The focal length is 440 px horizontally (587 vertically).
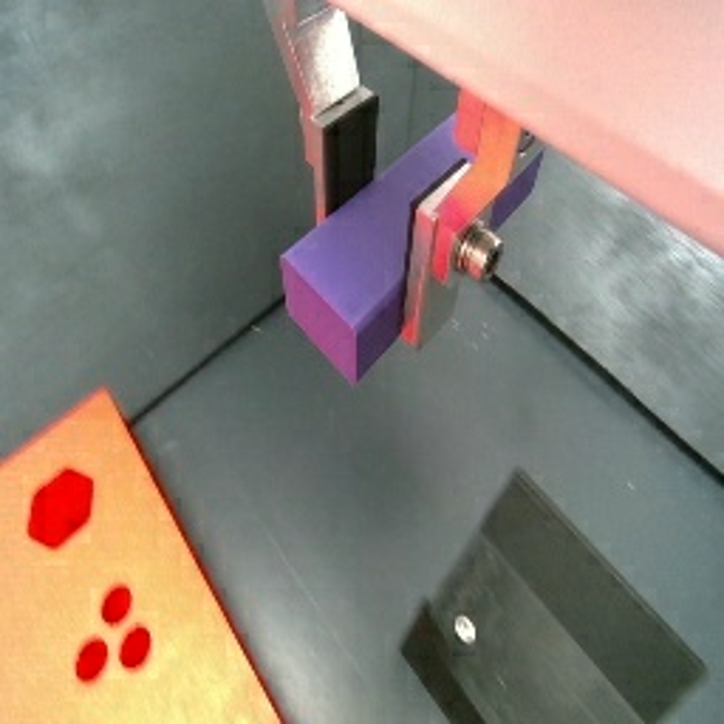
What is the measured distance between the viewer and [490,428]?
1.082 ft

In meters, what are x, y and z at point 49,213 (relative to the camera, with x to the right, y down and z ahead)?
(-0.195, -0.073, 0.281)

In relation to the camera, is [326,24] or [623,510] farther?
[623,510]

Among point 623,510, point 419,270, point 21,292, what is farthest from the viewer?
point 623,510

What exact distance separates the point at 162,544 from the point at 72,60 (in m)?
0.24

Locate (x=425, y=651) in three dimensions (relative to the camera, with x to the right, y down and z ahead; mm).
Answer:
(36, 108, 221)

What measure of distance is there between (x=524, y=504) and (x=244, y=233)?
0.820 feet

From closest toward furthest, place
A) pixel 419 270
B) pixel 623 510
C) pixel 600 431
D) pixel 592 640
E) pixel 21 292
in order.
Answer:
pixel 419 270
pixel 592 640
pixel 21 292
pixel 623 510
pixel 600 431

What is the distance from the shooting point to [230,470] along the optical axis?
0.31 meters

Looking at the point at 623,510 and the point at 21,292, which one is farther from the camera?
the point at 623,510

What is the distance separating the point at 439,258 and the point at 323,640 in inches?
8.37

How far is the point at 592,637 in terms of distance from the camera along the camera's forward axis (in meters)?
0.26

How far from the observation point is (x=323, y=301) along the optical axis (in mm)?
127

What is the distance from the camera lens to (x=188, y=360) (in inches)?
13.09

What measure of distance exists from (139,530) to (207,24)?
26.7 cm

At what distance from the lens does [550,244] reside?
365mm

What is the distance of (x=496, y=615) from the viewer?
0.27m

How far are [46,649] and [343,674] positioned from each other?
0.500 feet

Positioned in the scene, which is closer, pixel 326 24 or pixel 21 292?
pixel 326 24

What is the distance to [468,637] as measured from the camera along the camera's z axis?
0.26 metres

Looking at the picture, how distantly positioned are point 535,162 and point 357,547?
0.665 ft

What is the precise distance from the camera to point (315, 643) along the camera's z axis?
0.862ft

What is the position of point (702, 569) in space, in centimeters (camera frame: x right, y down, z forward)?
(23.0, 10.1, 28.9)
